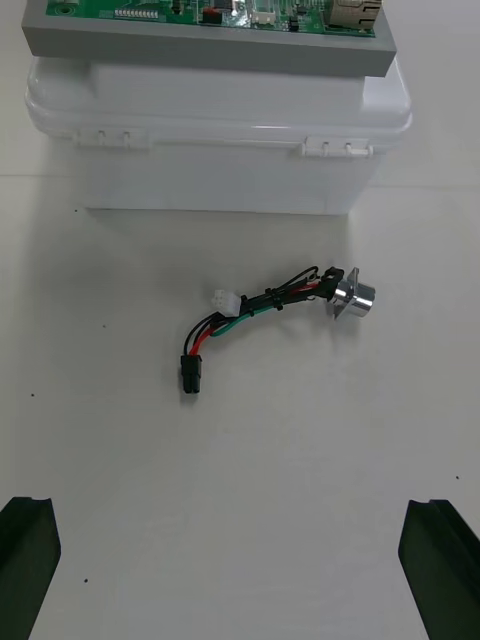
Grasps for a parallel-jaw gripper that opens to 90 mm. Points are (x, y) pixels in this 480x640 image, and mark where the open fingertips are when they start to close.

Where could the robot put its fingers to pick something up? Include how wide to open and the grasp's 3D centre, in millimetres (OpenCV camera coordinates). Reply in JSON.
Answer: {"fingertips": [[248, 283], [272, 328]], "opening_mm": 42, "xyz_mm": [20, -12, 310]}

